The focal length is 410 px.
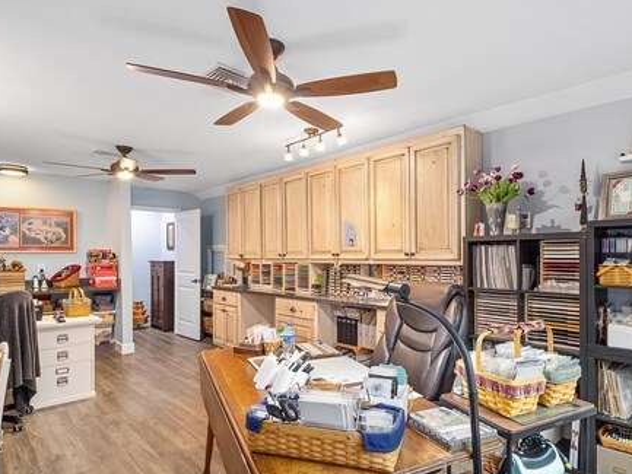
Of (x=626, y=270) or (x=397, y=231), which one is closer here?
(x=626, y=270)

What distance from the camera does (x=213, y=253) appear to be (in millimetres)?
7435

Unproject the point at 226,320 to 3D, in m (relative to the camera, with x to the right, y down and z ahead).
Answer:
(-1.25, 1.19, 5.92)

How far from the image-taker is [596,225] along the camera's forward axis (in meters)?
2.40

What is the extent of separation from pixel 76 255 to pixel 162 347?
182 centimetres

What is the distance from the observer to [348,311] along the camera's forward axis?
4.31m

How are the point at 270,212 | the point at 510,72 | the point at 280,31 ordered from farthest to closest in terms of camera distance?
the point at 270,212 > the point at 510,72 > the point at 280,31

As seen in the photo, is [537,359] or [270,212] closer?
[537,359]

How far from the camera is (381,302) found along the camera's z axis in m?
3.85

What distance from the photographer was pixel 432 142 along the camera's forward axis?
11.4ft

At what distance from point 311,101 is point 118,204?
13.3 ft

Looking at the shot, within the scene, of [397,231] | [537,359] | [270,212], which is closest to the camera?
[537,359]

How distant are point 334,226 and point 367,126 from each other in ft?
3.82

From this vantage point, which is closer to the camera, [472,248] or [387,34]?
[387,34]

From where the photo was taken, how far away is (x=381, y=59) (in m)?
2.49

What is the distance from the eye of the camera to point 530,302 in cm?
280

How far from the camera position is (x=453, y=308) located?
2.20 metres

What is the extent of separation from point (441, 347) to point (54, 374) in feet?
12.1

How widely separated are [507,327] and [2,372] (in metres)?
2.98

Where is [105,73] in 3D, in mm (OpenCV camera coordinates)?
(-1313, -1024, 2778)

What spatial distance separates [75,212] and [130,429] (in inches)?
158

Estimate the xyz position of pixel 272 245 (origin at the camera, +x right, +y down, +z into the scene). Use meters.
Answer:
(-0.55, 0.12, 5.39)

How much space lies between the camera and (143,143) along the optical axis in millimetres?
4430
